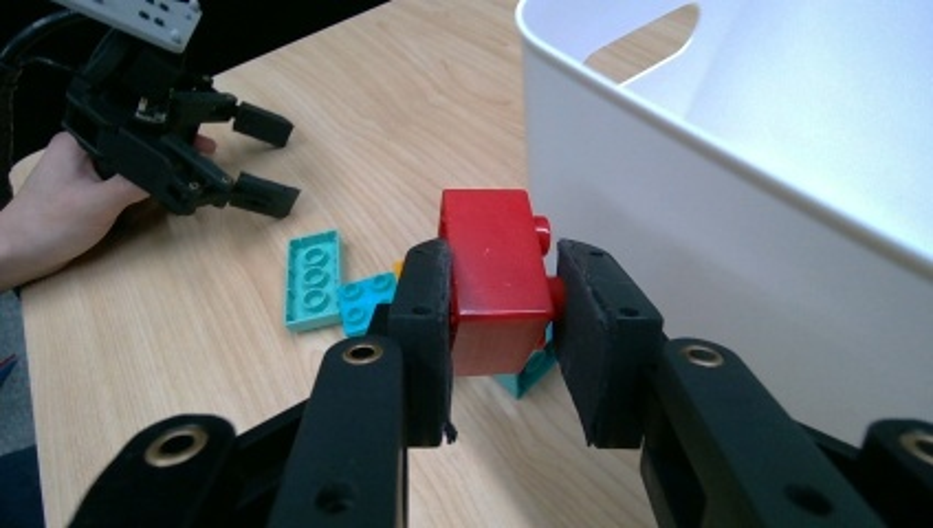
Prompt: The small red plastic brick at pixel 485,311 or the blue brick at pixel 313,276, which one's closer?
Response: small red plastic brick

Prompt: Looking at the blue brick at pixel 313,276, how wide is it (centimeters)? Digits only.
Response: 3.1

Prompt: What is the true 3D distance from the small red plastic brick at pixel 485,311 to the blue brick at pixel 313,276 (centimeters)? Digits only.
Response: 21.3

